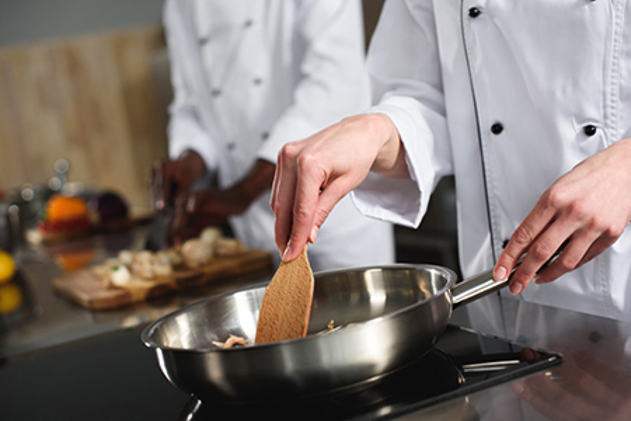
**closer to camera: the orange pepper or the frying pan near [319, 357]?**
The frying pan

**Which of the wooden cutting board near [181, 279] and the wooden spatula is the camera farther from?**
The wooden cutting board

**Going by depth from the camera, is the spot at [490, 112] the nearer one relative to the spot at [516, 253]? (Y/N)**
N

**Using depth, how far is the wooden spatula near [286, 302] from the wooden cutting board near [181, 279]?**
60.6 centimetres

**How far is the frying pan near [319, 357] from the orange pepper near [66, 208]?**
156.0 centimetres

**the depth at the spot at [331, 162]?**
89.8 centimetres

